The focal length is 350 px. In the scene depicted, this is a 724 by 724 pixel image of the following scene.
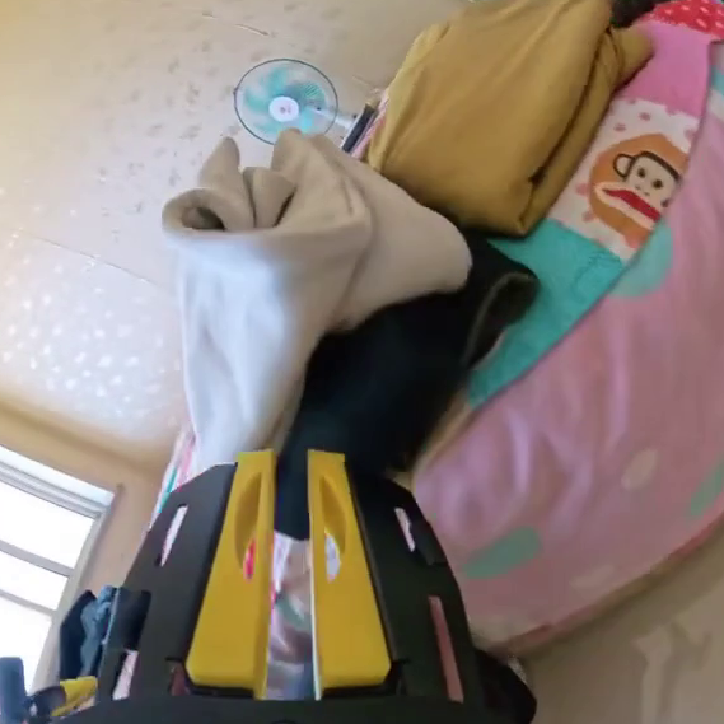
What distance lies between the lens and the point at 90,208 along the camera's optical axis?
56.24 inches

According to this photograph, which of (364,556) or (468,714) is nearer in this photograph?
(468,714)

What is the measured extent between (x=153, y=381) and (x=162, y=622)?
85.84 inches

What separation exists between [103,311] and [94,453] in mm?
1052

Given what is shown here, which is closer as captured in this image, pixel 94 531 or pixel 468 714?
pixel 468 714

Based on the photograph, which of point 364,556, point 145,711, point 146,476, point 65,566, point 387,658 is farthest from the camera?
point 146,476

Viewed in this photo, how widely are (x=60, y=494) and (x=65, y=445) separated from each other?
0.348m

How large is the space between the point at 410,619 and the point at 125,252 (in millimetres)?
2030

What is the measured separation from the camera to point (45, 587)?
1.187 meters

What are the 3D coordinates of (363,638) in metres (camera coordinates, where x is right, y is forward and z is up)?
(0.003, 0.054, -0.051)

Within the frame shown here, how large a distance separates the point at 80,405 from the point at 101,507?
71.8 cm

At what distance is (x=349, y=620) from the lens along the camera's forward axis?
0.057m

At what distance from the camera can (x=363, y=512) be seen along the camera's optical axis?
0.087 metres

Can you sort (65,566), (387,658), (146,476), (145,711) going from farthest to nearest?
1. (146,476)
2. (65,566)
3. (387,658)
4. (145,711)

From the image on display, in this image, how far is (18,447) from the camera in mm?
1597

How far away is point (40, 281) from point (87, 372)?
63.4 centimetres

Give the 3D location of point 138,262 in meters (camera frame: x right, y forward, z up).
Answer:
(-1.106, 1.602, 0.578)

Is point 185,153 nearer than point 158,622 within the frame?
No

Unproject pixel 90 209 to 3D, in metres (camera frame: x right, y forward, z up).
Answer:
(-1.289, 1.429, 0.881)

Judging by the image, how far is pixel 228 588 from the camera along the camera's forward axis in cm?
5.9

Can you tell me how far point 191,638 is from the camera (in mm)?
47

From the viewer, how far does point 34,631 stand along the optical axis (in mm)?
947

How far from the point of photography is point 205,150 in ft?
4.793
